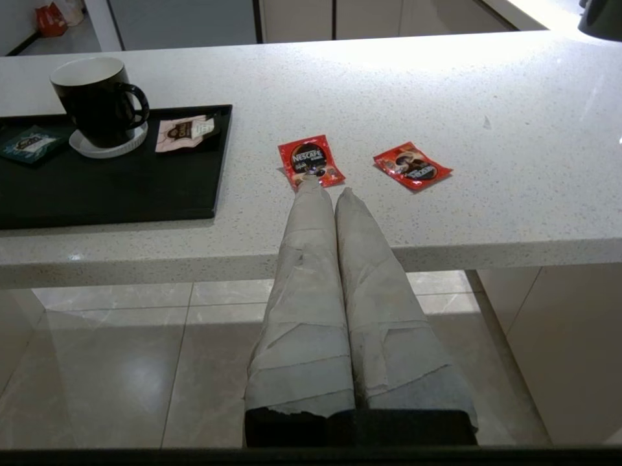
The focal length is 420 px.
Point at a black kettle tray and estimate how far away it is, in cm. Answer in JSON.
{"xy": [141, 186], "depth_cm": 50.8}
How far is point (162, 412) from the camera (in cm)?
117.9
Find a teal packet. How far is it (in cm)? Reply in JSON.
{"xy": [37, 141], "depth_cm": 58.0}
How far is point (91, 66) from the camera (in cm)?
53.0
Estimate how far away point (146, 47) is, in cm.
196.0
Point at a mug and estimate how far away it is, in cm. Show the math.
Position in the image: (95, 91)
Endpoints: (71, 119), (127, 81)
Span in pixels = sqrt((127 - 71)^2 + (119 - 81)^2) = 68 px
True span ≈ 8.8 cm
Depth = focal length * true span / span in pixels = 420 * 8.8 / 68 = 54.4 cm
